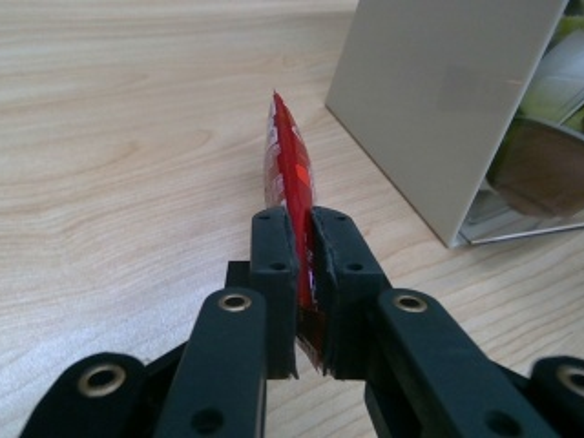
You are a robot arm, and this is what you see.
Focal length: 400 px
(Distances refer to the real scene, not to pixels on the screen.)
distance from the point at (318, 192) to the point at (353, 110): 6.4 cm.
depth to the point at (353, 110): 24.7 cm.
more distant: the point at (318, 192) or the point at (298, 391): The point at (318, 192).
depth of the point at (254, 170): 21.7 cm.
